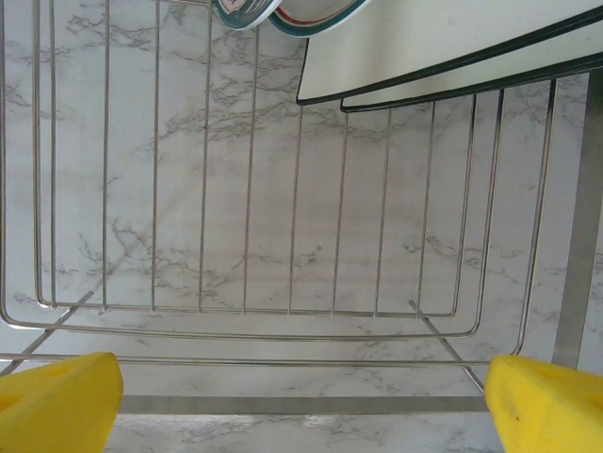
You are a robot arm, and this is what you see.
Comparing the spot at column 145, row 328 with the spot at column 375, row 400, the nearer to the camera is the spot at column 375, row 400.
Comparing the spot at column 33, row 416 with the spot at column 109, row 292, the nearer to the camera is the spot at column 33, row 416.
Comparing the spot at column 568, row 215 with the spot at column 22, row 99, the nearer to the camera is the spot at column 22, row 99.
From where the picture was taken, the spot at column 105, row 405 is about 9 cm away.
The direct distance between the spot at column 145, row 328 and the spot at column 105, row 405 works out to 19 cm.
